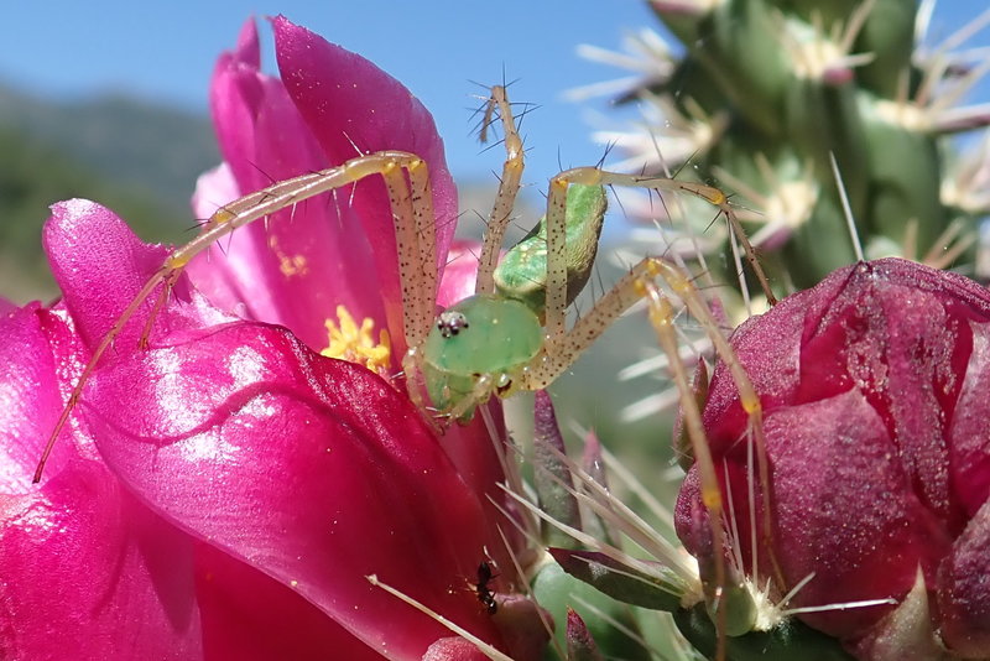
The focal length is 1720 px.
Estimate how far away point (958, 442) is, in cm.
8.8
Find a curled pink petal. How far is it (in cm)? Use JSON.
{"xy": [366, 128], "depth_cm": 10.9}
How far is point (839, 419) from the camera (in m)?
0.088
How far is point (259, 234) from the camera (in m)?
0.123
